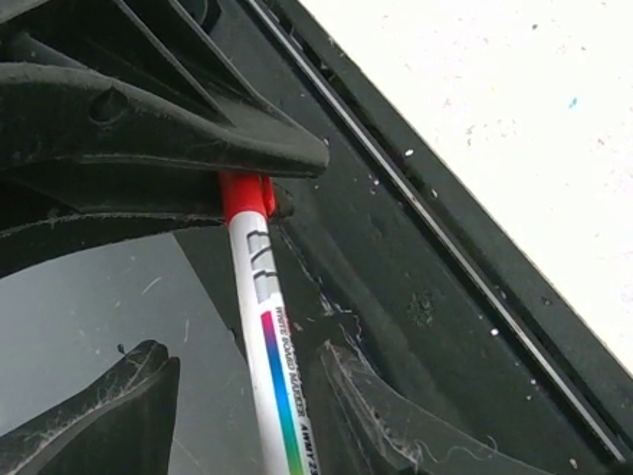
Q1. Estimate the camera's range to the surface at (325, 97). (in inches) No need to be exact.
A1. That's 13 in.

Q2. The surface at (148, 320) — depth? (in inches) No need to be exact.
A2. The surface at (148, 320) sits about 17 in away.

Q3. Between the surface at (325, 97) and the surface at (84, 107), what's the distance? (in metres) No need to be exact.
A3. They're about 0.22 m apart.

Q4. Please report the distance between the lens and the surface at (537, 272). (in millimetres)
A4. Its depth is about 257 mm.

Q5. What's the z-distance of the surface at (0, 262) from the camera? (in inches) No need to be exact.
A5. That's 5 in.

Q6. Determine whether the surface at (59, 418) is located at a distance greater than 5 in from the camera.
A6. No.

